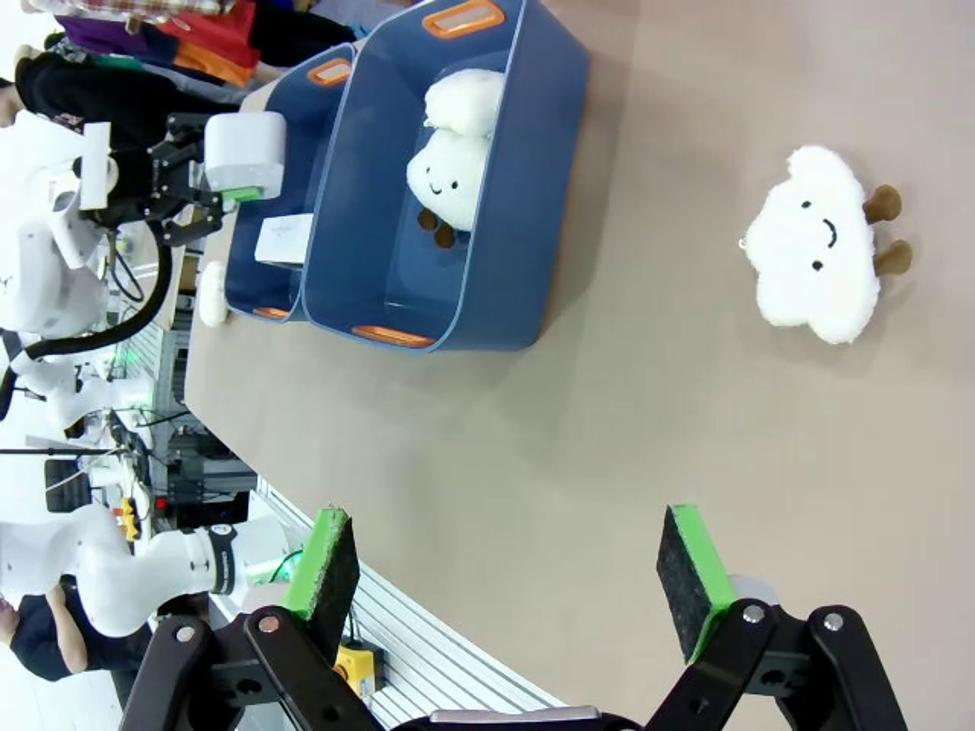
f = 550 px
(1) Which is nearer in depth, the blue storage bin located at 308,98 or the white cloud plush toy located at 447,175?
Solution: the white cloud plush toy
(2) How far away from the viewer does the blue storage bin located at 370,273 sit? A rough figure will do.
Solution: 493 mm
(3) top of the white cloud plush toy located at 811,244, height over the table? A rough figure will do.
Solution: 42 mm
